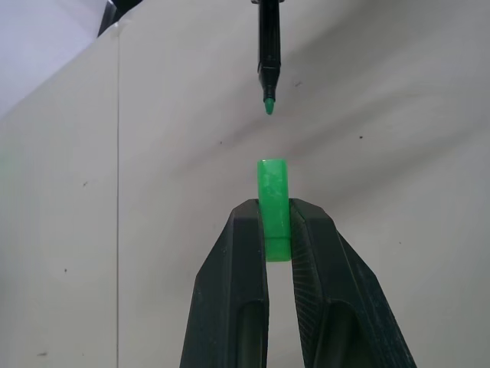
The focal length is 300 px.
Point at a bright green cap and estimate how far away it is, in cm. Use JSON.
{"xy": [272, 196], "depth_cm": 9.4}
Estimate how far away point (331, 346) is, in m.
0.063
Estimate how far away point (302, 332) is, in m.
0.079
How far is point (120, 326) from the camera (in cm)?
22.5
